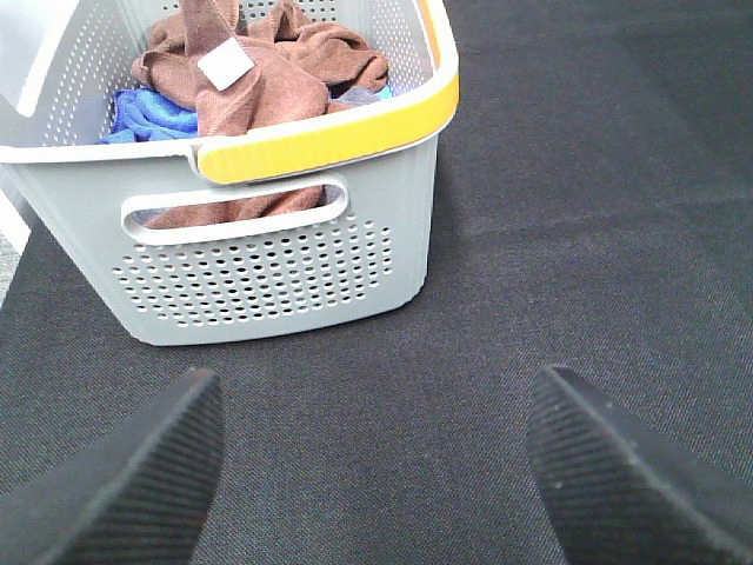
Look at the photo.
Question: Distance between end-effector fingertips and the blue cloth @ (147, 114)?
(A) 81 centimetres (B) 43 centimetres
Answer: B

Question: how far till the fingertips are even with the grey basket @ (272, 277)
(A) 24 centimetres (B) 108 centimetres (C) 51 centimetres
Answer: A

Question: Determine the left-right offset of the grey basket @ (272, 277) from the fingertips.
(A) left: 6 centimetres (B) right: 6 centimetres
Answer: A

